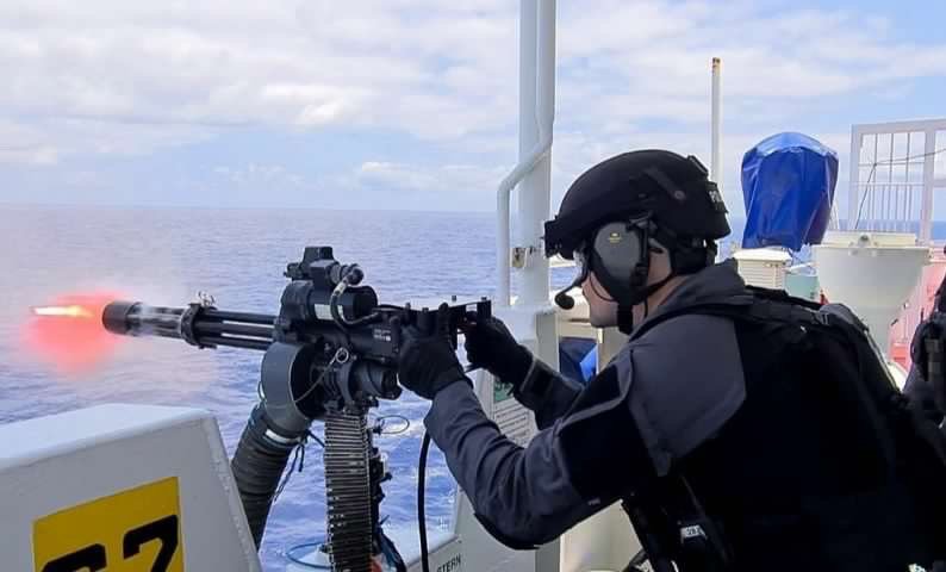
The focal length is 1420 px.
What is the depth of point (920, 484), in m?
2.18
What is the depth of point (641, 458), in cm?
207.4
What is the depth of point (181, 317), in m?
2.57
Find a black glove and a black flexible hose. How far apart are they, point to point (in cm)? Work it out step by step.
Black glove: at (428, 361), depth ≈ 228.1 cm
Black flexible hose: at (259, 471), depth ≈ 242.8 cm
Offset in the image plane ≈ 35.2 cm
Depth offset = 242.8 − 228.1 = 14.7 cm
Distance = √(offset in the image plane² + depth offset²) = √(35.2² + 14.7²) = 38.1 cm
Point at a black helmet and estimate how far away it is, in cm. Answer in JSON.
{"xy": [638, 198], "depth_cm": 223.7}
